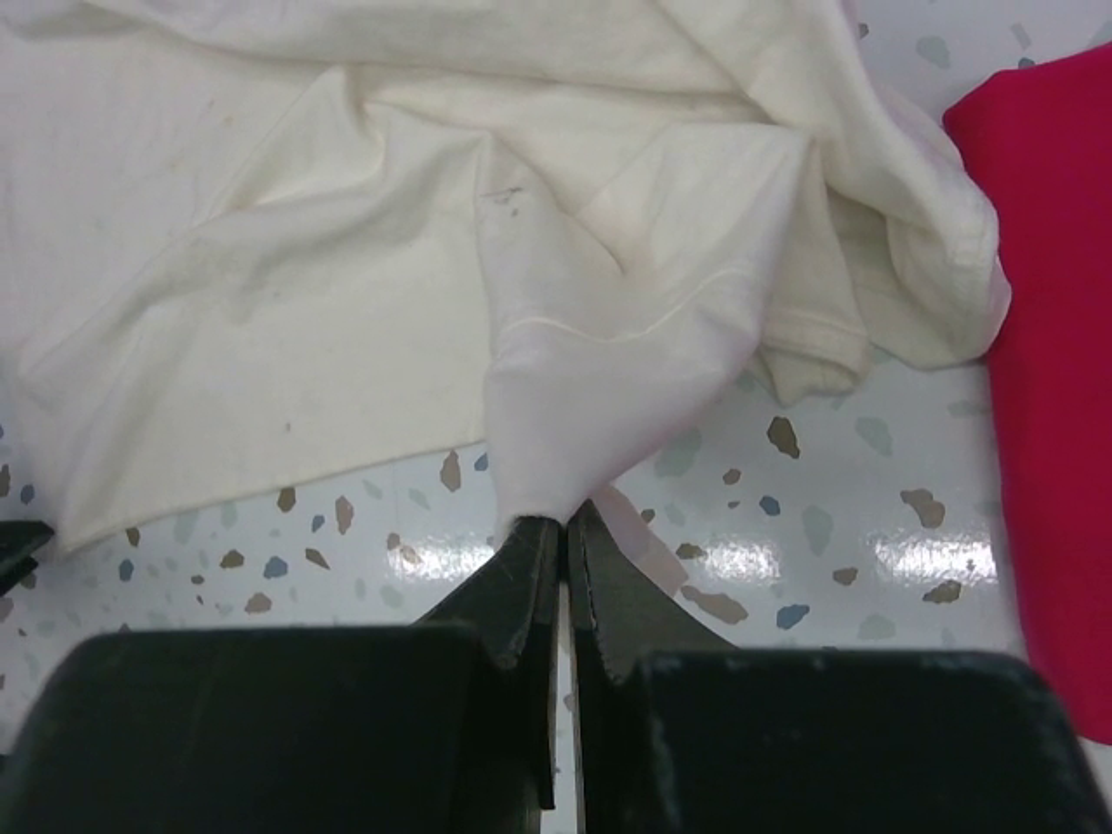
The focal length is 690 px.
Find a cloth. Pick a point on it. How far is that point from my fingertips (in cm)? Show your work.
Where the fingertips would meet: at (563, 510), depth ≈ 14.9 cm
Cloth: at (1032, 131), depth ≈ 22.8 cm
Forward = object depth − fingertip depth = 22.8 − 14.9 = 7.9 cm
Right of the fingertips ≈ 15.8 cm
Down from the fingertips ≈ -11.8 cm
Total distance = √(forward² + right² + down²) = √(7.9² + 15.8² + (-11.8)²) = 21.2 cm
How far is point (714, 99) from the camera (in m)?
0.288
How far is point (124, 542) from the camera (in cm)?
43.1
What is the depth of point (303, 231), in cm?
37.0
